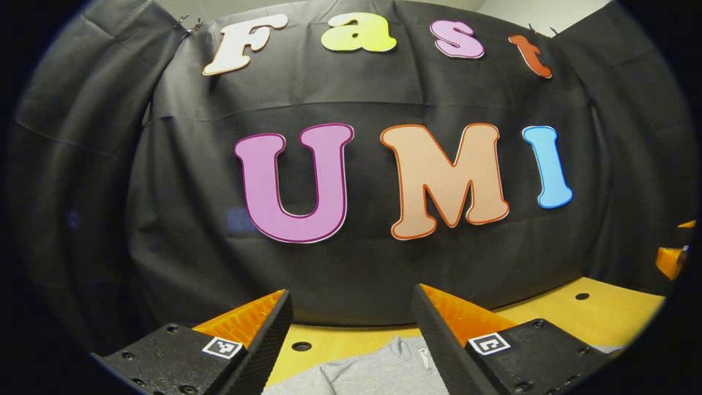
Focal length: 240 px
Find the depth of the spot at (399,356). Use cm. Around 41.1 cm.
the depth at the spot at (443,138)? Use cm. 54.8 cm or so.
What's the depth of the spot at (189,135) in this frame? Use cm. The depth is 56.4 cm.
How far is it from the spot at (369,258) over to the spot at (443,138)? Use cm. Approximately 38.9 cm.
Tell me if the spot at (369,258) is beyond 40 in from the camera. no
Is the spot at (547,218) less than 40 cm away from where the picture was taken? no
